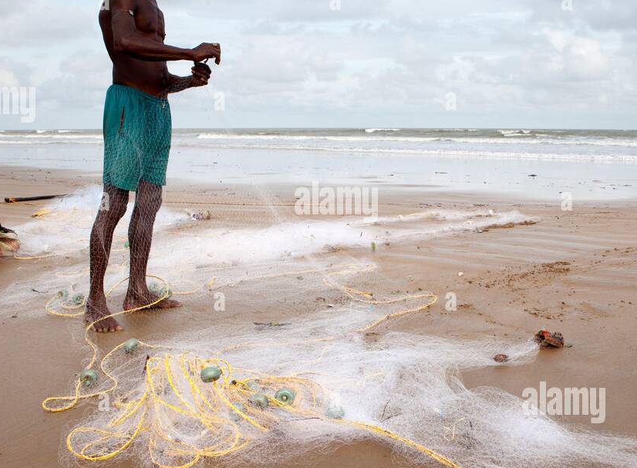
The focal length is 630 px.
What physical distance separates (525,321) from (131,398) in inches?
88.0

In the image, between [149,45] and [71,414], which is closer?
[71,414]

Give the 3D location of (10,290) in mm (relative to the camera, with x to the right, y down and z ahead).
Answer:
(-2062, 378, 4246)

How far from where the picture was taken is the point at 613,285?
4331mm

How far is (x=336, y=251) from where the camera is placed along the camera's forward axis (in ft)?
18.6

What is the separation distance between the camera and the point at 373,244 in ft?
19.1

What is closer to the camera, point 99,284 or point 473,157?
point 99,284

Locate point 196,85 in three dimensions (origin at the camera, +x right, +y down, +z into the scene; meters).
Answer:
(-0.71, -0.87, 3.69)

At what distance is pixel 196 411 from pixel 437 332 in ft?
5.06

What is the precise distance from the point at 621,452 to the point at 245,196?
869 cm

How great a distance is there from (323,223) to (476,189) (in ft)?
18.2

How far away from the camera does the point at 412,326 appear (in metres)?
3.52

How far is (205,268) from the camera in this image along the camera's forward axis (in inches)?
194

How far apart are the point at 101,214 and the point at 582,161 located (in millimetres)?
18049

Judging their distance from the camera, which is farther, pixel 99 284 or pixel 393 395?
pixel 99 284

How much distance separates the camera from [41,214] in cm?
746

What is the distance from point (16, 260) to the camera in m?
5.34

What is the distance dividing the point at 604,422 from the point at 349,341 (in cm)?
124

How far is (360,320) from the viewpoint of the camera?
3.54 meters

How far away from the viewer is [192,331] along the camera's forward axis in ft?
11.3

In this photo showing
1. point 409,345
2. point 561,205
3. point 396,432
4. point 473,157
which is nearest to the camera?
point 396,432

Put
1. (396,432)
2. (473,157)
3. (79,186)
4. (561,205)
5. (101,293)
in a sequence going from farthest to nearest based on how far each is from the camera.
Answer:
(473,157) > (79,186) > (561,205) > (101,293) > (396,432)

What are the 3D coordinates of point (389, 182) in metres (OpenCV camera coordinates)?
(1.46, -1.06, 12.75)
